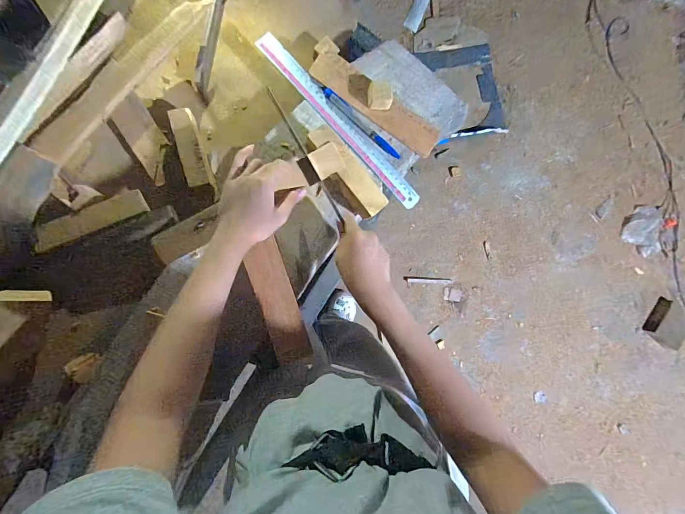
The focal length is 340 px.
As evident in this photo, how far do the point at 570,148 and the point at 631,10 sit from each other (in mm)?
754

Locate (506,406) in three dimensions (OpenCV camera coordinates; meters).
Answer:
(0.657, 0.599, 1.370)

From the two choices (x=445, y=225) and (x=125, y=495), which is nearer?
(x=125, y=495)

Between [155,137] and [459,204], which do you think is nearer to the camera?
[155,137]

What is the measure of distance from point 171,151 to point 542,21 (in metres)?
1.610

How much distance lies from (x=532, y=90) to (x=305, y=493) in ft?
5.445

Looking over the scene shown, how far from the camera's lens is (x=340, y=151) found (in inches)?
17.77

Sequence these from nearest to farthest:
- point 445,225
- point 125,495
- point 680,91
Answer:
point 125,495
point 445,225
point 680,91

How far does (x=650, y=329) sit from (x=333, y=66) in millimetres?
1755

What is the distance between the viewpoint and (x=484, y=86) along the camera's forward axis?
1.349 meters

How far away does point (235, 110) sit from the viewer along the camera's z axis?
1.755 feet

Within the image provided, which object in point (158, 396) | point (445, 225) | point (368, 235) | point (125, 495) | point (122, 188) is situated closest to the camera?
point (125, 495)

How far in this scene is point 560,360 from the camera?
1.395 m

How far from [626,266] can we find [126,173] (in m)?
1.815

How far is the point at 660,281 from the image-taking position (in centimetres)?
149.5

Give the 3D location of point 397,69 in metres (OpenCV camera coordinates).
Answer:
(0.083, -0.282, 0.515)

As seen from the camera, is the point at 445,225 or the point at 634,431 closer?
the point at 445,225

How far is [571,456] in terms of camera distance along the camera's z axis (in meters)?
1.403

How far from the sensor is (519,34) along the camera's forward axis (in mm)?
1404

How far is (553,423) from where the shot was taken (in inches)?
54.87

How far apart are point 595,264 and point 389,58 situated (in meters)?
1.397

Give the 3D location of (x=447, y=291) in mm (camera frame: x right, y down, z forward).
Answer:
(404, 131, 1314)

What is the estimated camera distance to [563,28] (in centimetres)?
140.3
